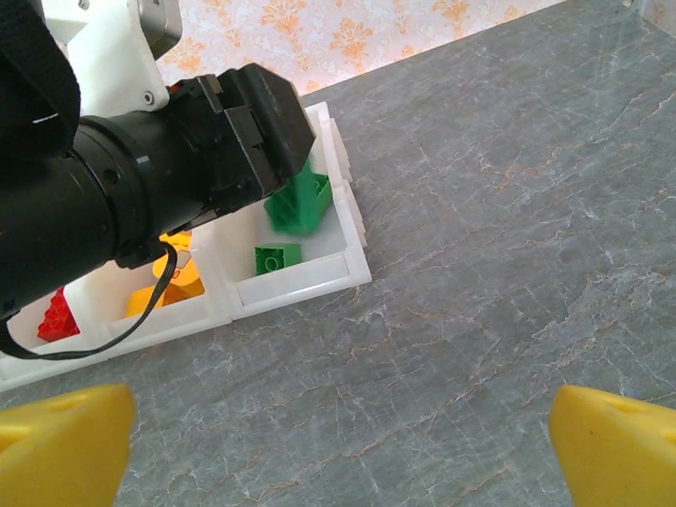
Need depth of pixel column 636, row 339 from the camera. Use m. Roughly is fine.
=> ~0.26 m.
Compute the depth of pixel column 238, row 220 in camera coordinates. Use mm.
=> ~383 mm.
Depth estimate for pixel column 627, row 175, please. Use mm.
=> ~334 mm.
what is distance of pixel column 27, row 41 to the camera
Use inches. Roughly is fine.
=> ~4 in.
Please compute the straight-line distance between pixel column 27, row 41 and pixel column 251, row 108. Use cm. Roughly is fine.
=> ~10 cm.
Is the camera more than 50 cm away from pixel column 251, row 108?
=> No.
